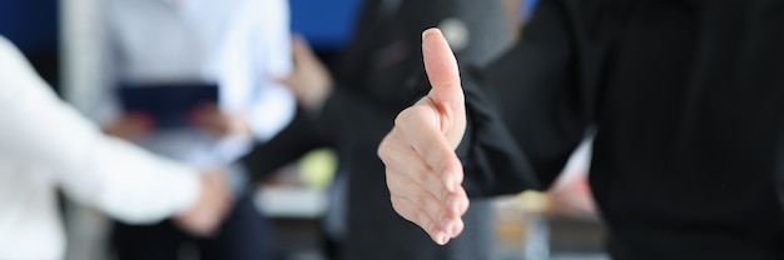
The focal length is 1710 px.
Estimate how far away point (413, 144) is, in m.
2.345
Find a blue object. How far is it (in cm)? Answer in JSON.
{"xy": [167, 101], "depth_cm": 422.4}
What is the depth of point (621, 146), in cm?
302.0
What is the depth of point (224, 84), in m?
4.155
